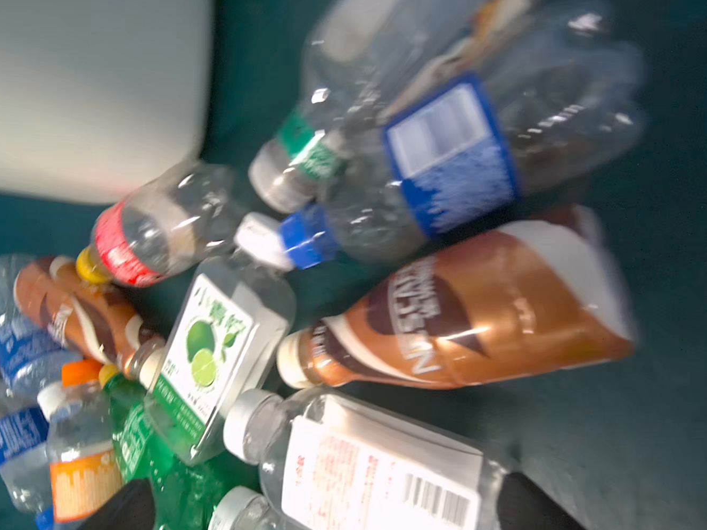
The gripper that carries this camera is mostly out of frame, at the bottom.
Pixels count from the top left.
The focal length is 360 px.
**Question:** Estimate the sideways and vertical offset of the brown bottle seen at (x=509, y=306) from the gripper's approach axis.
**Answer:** right 69 millimeters and up 26 millimeters

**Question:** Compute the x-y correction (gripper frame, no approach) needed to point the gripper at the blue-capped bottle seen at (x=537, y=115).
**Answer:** right 82 millimeters and up 82 millimeters

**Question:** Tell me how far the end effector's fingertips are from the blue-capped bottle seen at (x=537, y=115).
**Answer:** 141 millimeters

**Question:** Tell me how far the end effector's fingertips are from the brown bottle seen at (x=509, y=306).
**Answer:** 88 millimeters

